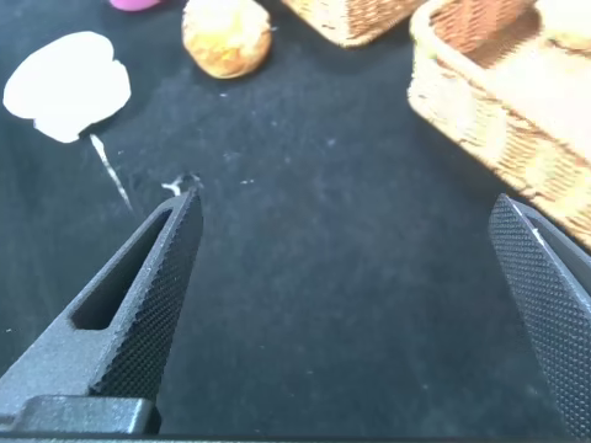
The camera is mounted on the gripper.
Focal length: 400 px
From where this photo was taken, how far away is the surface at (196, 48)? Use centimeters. about 35.4 centimeters
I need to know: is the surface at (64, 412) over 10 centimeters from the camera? nope
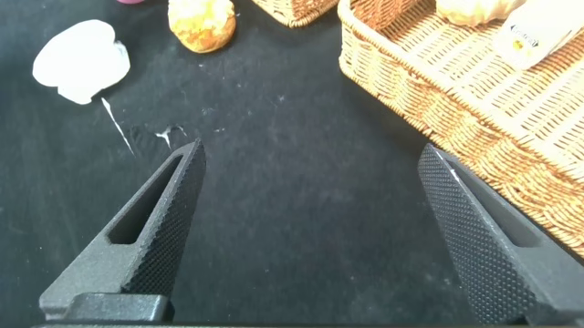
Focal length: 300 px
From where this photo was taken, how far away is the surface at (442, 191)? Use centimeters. about 10.8 centimeters
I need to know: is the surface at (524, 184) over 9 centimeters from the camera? yep
